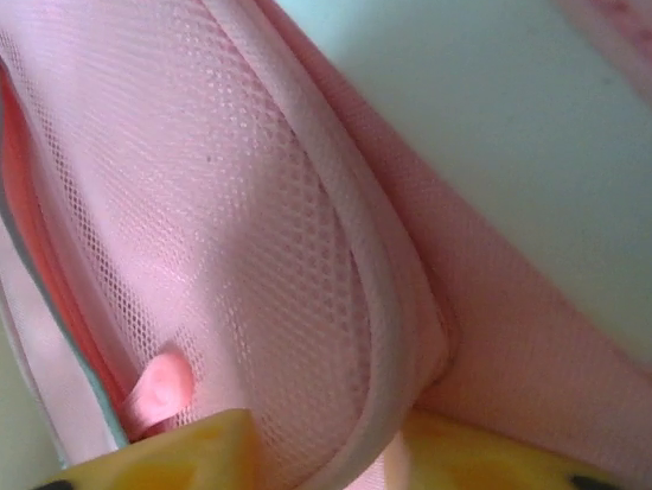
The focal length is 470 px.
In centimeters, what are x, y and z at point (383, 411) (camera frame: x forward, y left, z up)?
(7.3, -0.9, -2.6)

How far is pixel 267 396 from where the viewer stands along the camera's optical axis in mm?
86

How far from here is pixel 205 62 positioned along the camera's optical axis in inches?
3.42

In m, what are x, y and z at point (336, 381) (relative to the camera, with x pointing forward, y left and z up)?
(0.077, -0.002, -0.022)

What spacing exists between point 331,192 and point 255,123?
0.063ft

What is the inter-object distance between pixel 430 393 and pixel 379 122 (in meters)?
0.049

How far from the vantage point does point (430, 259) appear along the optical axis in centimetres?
8.1

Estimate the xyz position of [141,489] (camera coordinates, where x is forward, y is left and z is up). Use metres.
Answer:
(0.068, 0.028, -0.037)

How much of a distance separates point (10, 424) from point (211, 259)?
73.1 cm

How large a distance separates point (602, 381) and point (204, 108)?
3.22 inches

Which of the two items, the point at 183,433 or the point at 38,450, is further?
the point at 38,450

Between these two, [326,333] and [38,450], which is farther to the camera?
[38,450]

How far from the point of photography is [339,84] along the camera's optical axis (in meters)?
0.081

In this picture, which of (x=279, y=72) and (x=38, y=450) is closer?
(x=279, y=72)

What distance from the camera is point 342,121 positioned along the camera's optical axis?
0.083 m

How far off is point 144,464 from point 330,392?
0.031 meters

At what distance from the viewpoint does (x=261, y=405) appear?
0.283ft

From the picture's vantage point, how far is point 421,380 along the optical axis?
77mm

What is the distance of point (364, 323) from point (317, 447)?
0.023m

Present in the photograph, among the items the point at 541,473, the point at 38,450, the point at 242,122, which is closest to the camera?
the point at 541,473

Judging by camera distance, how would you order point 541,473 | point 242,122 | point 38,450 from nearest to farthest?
point 541,473
point 242,122
point 38,450

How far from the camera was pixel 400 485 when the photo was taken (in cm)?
7.4

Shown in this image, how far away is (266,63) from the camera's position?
3.15 inches
